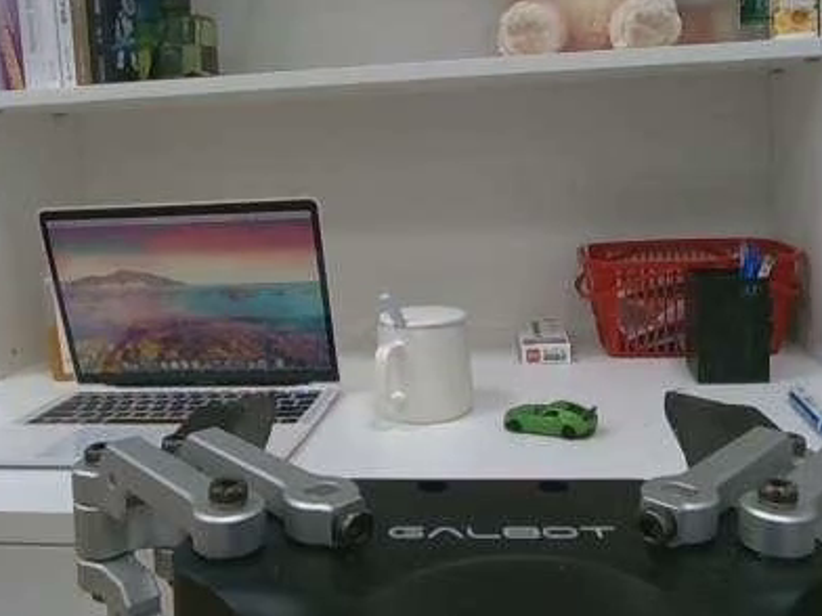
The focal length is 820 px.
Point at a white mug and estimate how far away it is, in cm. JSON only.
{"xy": [426, 386], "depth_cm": 75.8}
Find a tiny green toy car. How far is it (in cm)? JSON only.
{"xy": [571, 422], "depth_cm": 70.2}
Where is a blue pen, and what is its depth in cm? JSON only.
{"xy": [799, 397], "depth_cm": 74.0}
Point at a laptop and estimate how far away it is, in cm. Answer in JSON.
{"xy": [193, 302], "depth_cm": 85.9}
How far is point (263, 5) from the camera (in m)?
1.14
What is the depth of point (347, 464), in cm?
67.4
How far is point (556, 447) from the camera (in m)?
0.69
